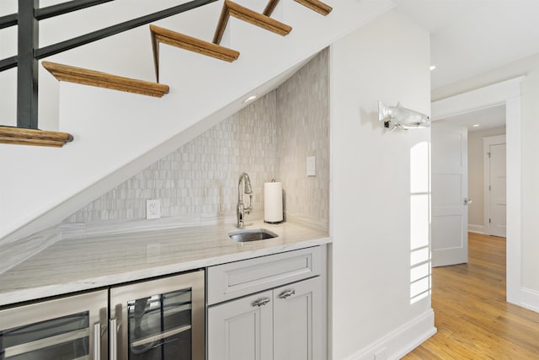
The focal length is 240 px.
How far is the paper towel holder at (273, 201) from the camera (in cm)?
184.0
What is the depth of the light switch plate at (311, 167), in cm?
162.2
